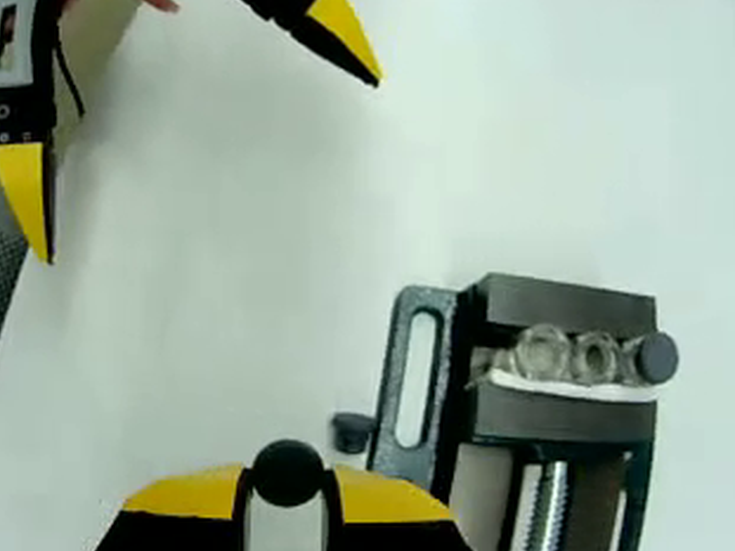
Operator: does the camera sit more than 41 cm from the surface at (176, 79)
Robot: no
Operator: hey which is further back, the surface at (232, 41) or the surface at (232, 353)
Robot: My answer is the surface at (232, 41).
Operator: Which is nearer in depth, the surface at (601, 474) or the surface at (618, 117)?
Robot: The nearer one is the surface at (601, 474).
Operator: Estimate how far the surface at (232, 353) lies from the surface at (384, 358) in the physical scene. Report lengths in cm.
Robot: I'd say 6.5 cm.
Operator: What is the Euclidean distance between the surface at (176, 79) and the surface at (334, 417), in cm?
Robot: It's about 20.1 cm.
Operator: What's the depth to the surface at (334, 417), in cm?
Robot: That's 19.8 cm.
